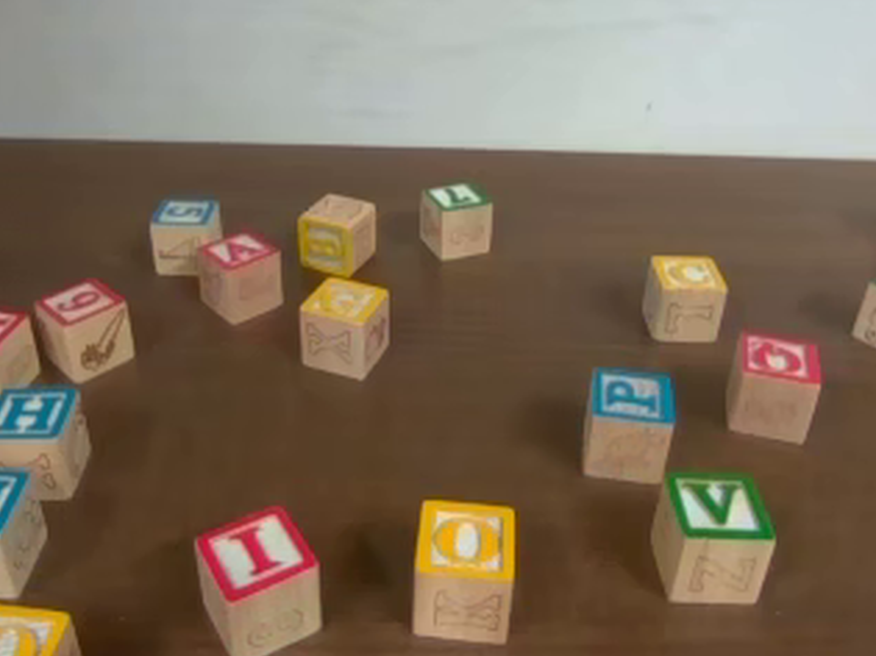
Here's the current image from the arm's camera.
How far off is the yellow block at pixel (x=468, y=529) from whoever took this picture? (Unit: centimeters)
roughly 28.8 cm
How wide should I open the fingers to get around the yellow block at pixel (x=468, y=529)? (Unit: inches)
roughly 1.2 in
